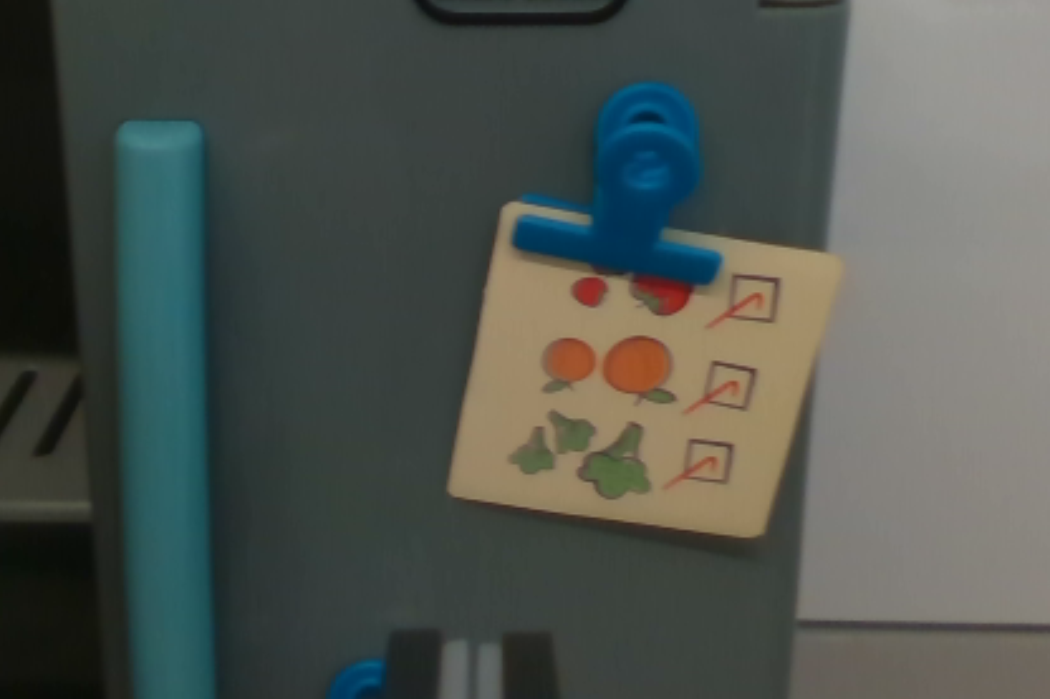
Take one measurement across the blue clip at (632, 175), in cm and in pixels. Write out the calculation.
Real size ≈ 4.4 cm
Endpoints: (613, 271), (651, 83)
Size in pixels = √((651 − 613)² + (271 − 83)²) = 192 px
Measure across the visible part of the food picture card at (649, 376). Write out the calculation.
Real size ≈ 7.7 cm
Endpoints: (477, 348), (801, 401)
Size in pixels = √((801 − 477)² + (401 − 348)²) = 328 px
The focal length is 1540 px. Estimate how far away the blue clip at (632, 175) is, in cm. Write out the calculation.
Distance from the camera = focal length × real size / size in pixels = 1540 × 4.4 / 192 = 35.3 cm
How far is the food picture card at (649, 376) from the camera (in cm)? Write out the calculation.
Distance from the camera = focal length × real size / size in pixels = 1540 × 7.7 / 328 = 36.2 cm
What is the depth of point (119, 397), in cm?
35.8
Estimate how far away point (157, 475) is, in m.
0.357
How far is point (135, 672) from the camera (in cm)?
37.2
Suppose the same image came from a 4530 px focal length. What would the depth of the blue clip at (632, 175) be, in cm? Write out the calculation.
Distance from the camera = focal length × real size / size in pixels = 4530 × 4.4 / 192 = 103.8 cm
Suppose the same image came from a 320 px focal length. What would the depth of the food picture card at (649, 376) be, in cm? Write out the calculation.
Distance from the camera = focal length × real size / size in pixels = 320 × 7.7 / 328 = 7.5 cm
